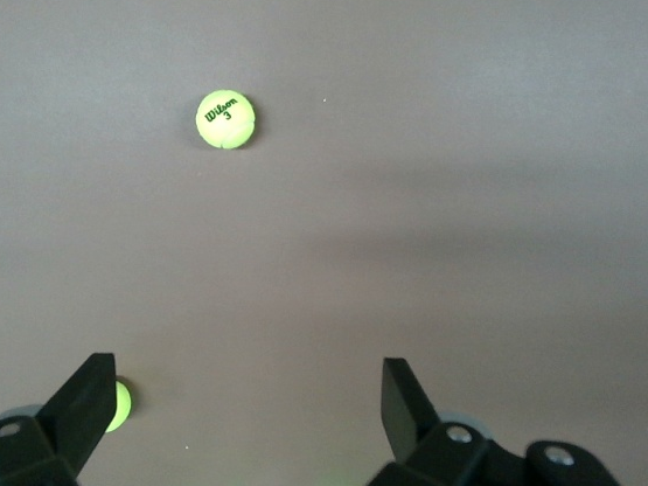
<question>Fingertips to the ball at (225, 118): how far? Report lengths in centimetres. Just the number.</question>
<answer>39</answer>
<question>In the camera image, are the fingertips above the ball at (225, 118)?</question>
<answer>no</answer>
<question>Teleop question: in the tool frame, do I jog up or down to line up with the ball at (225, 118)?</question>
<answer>up</answer>
